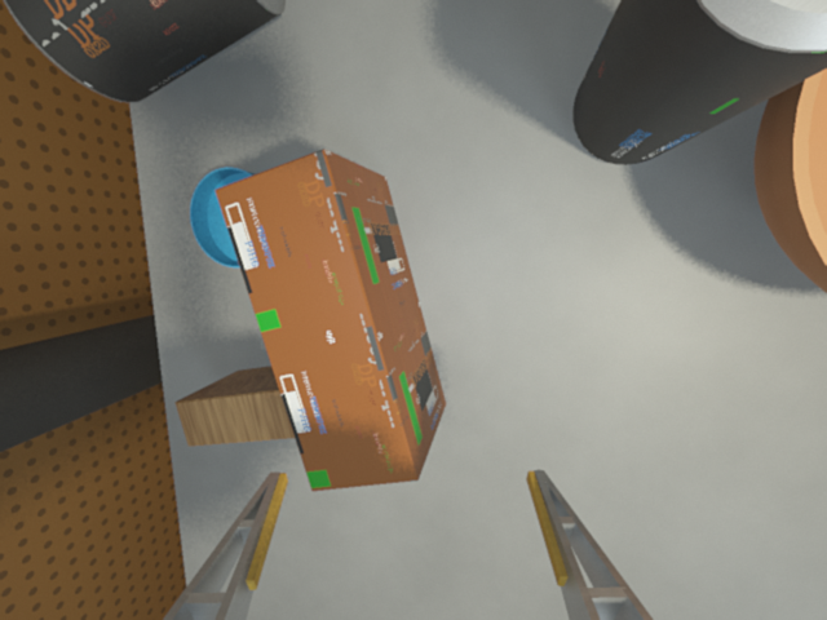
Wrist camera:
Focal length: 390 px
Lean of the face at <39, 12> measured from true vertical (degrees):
67
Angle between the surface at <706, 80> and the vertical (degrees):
0
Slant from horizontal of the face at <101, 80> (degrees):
72
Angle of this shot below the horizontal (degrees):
73
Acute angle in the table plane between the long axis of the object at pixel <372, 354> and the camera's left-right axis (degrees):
75
